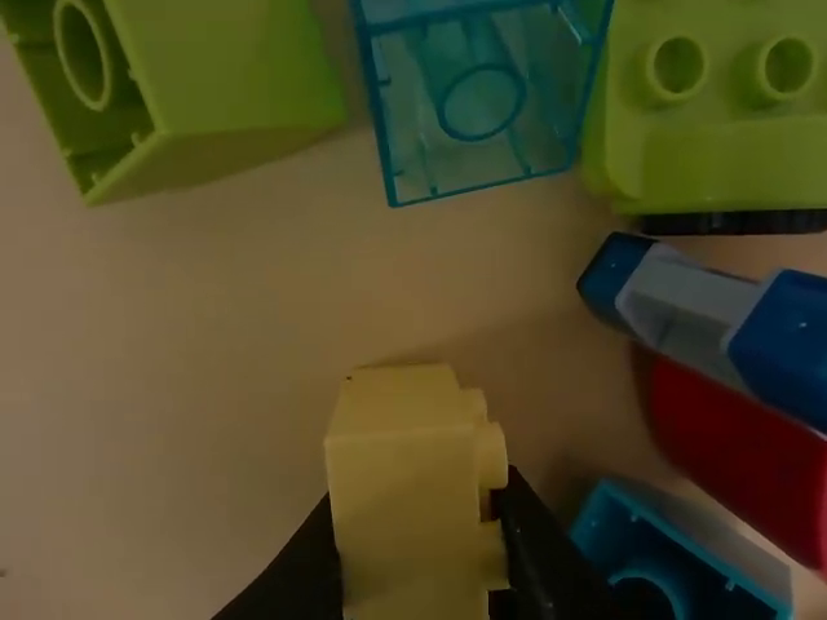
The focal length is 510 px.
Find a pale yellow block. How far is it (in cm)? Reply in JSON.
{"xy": [415, 451], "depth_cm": 6.5}
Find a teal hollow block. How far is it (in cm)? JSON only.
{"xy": [495, 123], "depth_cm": 7.9}
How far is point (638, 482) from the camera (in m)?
0.10
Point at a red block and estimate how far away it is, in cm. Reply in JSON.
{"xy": [763, 464], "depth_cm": 7.3}
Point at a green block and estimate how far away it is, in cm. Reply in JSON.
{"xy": [164, 93], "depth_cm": 5.6}
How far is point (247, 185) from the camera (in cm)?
8.8
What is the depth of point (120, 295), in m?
0.09
